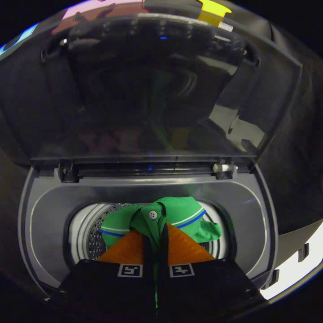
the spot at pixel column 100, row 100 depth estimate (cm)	13
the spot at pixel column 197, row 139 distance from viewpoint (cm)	19
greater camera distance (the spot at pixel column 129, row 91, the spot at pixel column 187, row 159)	spot at pixel column 187, row 159
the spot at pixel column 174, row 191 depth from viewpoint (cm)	22
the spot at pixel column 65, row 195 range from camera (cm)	19
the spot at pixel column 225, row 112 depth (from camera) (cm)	16
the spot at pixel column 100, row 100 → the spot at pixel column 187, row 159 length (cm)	15
